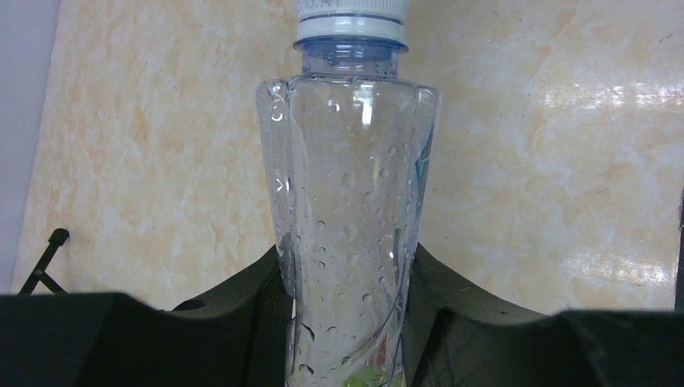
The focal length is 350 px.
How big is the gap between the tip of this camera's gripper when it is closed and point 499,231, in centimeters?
10.1

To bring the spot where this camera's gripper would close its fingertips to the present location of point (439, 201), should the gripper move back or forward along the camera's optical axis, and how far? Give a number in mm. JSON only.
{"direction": "forward", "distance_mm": 69}

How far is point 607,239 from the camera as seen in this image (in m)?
0.175

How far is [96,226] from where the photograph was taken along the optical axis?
40.2 centimetres

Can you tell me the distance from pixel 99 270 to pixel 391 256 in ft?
1.371

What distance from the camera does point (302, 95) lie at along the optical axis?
0.084 m

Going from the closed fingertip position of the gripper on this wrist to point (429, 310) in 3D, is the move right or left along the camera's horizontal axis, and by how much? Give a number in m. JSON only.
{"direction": "right", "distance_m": 0.021}

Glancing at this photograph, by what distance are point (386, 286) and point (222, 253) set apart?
0.774ft

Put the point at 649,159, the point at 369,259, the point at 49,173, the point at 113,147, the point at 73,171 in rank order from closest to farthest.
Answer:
1. the point at 369,259
2. the point at 649,159
3. the point at 113,147
4. the point at 73,171
5. the point at 49,173

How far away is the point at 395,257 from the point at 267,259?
0.040 metres

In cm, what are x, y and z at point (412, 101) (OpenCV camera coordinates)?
(1.6, -2.3, 8.7)

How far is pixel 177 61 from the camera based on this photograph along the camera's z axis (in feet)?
1.188

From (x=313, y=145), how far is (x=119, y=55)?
0.454m

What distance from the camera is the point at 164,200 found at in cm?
34.7

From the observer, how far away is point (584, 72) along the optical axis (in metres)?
0.188

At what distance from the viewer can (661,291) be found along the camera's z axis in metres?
0.164

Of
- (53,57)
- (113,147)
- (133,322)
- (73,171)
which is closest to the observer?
(133,322)

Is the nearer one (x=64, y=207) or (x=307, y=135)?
(x=307, y=135)

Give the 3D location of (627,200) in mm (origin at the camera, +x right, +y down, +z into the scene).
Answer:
(140, 3, 173)

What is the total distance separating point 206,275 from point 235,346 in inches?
10.82

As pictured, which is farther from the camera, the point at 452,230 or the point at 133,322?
the point at 452,230

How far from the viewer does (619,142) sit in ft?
0.581

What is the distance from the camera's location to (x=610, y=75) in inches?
7.17

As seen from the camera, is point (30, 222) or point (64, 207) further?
point (30, 222)

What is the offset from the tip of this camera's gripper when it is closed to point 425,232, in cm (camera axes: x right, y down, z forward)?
(4.9, 0.5, 7.0)

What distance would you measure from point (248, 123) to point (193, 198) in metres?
0.090

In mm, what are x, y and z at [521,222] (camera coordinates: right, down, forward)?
(98, 16, 195)
